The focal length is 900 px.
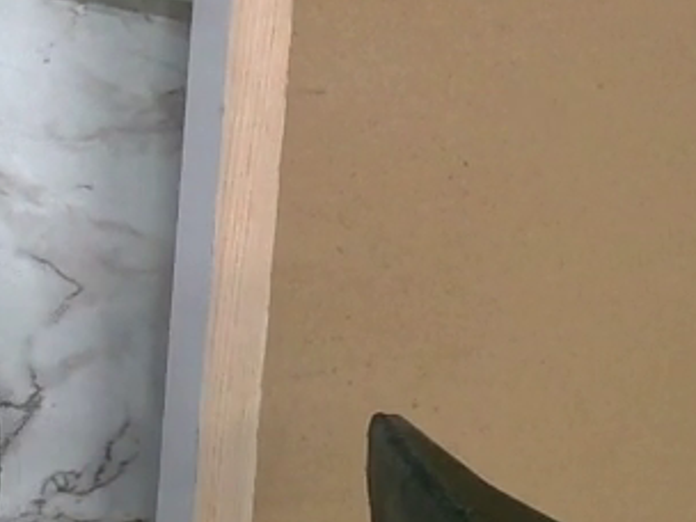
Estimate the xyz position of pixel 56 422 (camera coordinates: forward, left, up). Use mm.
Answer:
(207, 70, -39)

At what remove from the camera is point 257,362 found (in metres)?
0.196

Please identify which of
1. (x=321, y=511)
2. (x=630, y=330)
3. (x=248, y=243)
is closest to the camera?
(x=248, y=243)

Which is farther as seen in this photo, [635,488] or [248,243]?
[635,488]

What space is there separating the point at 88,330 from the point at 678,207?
174 mm

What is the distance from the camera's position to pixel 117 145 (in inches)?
8.61

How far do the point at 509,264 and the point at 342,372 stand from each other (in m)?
0.057

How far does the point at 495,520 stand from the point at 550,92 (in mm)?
171

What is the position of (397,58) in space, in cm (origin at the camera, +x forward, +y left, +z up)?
(22.1, -1.1, 4.8)

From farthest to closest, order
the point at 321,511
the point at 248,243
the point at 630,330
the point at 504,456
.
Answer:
the point at 630,330 > the point at 504,456 > the point at 321,511 > the point at 248,243

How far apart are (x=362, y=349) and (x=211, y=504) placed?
5.5 cm

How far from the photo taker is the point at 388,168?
22.2 centimetres

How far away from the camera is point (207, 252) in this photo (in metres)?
0.190

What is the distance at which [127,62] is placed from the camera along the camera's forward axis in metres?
0.221

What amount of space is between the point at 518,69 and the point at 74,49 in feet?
0.369

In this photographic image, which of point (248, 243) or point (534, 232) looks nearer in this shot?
point (248, 243)

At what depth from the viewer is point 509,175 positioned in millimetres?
243

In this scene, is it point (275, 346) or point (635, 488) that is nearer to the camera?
point (275, 346)

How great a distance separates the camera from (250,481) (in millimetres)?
197

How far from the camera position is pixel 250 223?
19.3cm

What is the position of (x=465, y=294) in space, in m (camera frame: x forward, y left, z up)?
(0.238, -0.030, -0.009)

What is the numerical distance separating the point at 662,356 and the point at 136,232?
16.0 centimetres

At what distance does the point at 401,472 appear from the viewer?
0.121 m
